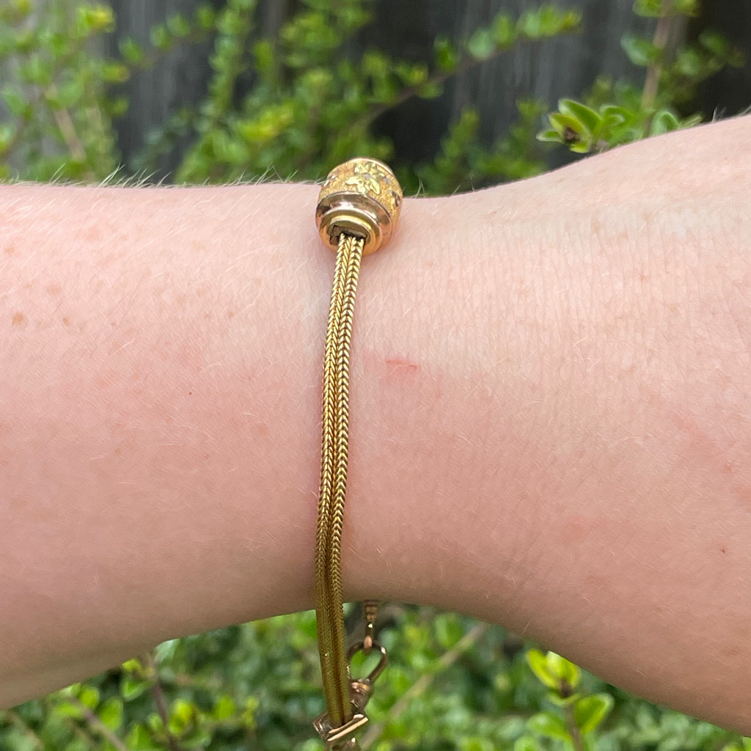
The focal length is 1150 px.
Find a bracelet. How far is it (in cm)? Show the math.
Position in the image: (349, 235)
Edges: (336, 749), (358, 158)
Apparent size = √((358 - 336)² + (749 - 158)²) = 591 px
True size ≈ 8.0 cm
Depth = focal length · true size / apparent size = 1150 · 8.0 / 591 = 15.6 cm
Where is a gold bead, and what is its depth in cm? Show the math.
Position in the image: (358, 204)
Edges: (334, 249), (382, 162)
Apparent size = √((382 - 334)² + (249 - 162)²) = 99 px
True size ≈ 1.4 cm
Depth = focal length · true size / apparent size = 1150 · 1.4 / 99 = 16.3 cm
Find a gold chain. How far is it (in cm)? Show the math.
Position in the image: (334, 481)
Edges: (334, 725), (342, 237)
Apparent size = √((342 - 334)² + (725 - 237)²) = 488 px
True size ≈ 6.4 cm
Depth = focal length · true size / apparent size = 1150 · 6.4 / 488 = 15.1 cm
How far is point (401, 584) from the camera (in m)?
0.16
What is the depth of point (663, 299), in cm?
15.0
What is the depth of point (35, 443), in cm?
15.0
